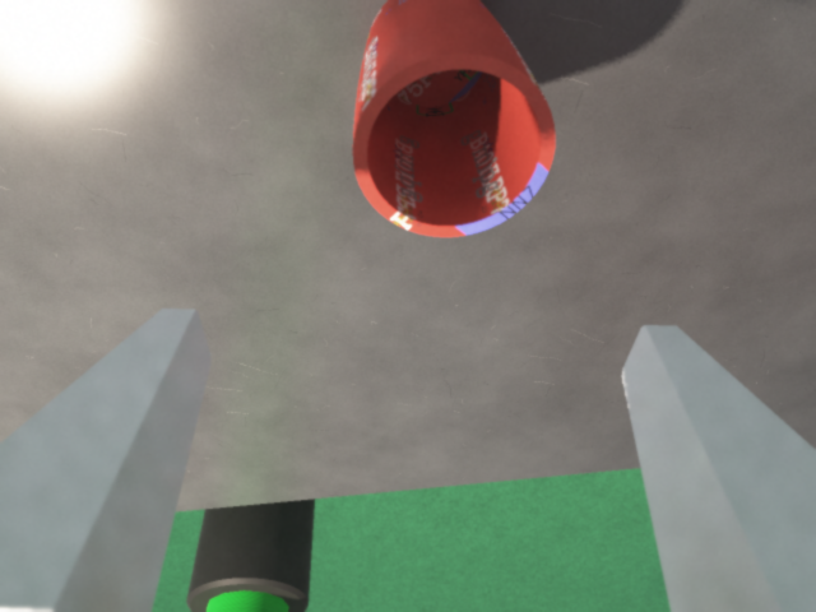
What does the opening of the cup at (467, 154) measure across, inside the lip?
4.4 cm
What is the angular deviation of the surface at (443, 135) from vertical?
5°
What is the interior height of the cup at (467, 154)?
6.7 cm
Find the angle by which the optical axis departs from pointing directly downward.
43°
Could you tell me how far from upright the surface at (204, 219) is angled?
90°
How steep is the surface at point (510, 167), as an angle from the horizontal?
88°
